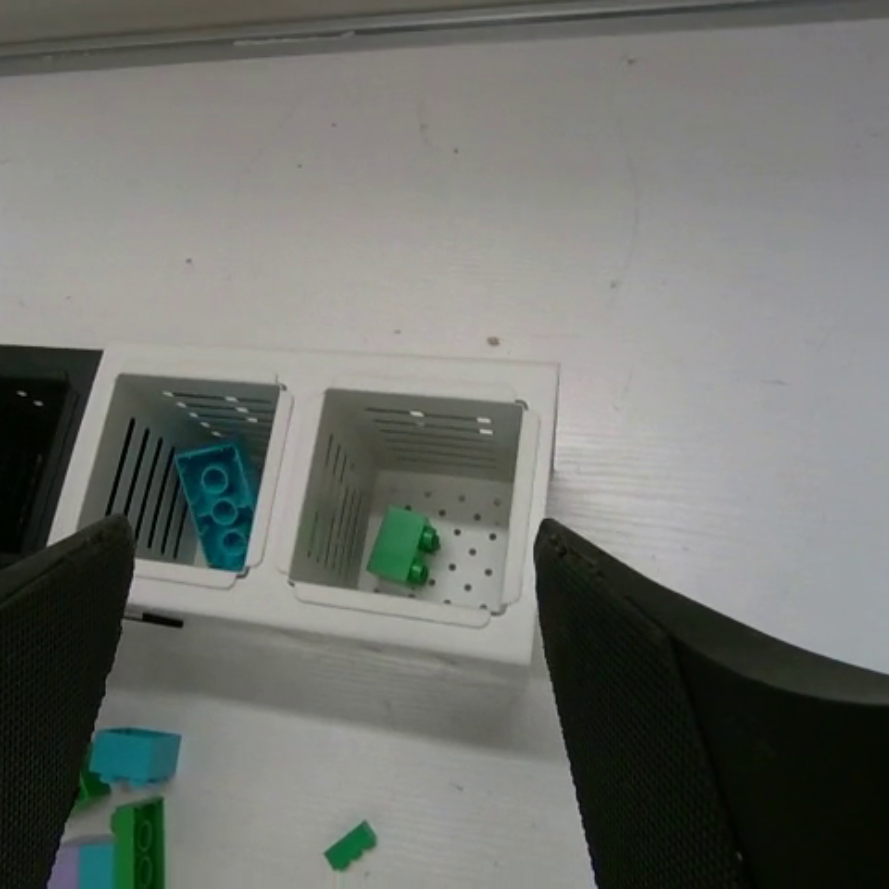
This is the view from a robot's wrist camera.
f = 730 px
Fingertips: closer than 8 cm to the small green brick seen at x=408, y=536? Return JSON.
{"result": false}
